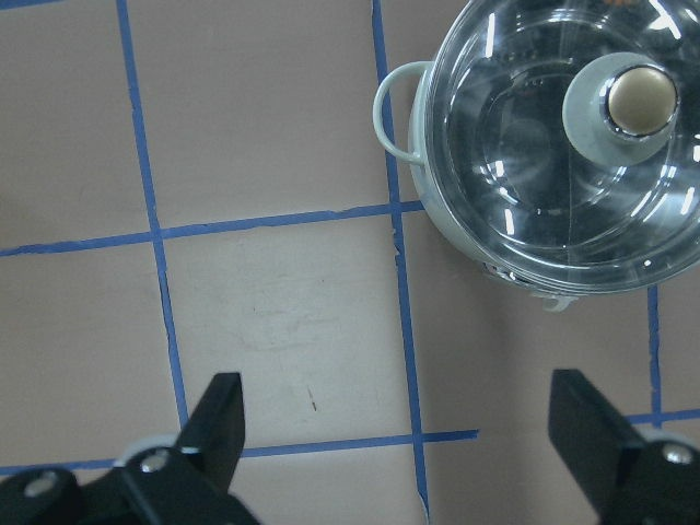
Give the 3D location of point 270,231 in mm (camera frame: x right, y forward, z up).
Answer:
(-82, 492, 29)

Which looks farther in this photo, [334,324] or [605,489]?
[334,324]

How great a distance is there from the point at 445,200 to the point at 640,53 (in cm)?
17.9

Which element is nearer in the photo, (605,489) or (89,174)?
(605,489)

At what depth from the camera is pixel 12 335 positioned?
1.665 feet

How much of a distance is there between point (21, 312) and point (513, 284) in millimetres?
489

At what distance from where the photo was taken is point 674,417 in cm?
49.3

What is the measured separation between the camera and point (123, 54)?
0.48 m

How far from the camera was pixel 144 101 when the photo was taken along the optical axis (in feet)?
1.59

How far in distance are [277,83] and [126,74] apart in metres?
0.15

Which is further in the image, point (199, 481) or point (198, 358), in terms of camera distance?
point (198, 358)

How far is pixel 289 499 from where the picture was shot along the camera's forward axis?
0.51 metres

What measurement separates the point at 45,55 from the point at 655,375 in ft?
2.20

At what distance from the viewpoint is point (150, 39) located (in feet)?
1.58

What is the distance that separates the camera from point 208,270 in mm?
496

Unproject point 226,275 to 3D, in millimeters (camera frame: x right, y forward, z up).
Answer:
(-125, 495, -13)

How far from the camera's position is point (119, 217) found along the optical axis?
49.4cm

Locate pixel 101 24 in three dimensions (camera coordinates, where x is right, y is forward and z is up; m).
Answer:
(-0.243, 0.483, 0.227)

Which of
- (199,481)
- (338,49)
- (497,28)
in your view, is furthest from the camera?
(338,49)

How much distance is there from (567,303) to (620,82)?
0.25 meters

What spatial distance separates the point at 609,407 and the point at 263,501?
47.1cm

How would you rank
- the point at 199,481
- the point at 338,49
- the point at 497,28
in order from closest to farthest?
the point at 199,481 < the point at 497,28 < the point at 338,49

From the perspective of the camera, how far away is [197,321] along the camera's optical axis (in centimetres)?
49.9
